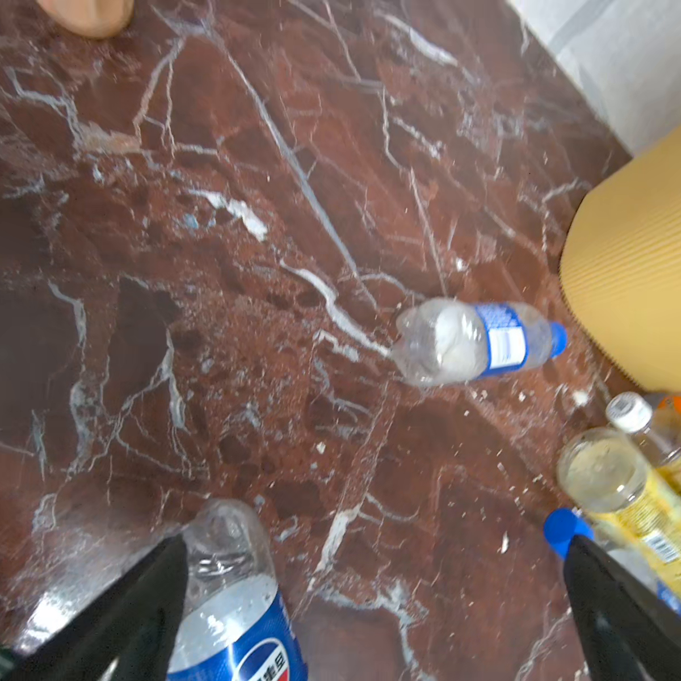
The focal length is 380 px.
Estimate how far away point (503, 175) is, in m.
0.399
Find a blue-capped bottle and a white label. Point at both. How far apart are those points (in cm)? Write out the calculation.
Blue-capped bottle: pixel (463, 341), depth ≈ 25.5 cm
White label: pixel (656, 540), depth ≈ 29.4 cm
Gap in the image plane ≈ 21.4 cm
Depth gap = 29.4 − 25.5 = 3.9 cm
Total distance = √(gap in the image plane² + depth gap²) = √(21.4² + 3.9²) = 21.8 cm
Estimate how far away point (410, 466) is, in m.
0.277
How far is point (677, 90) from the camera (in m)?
0.486
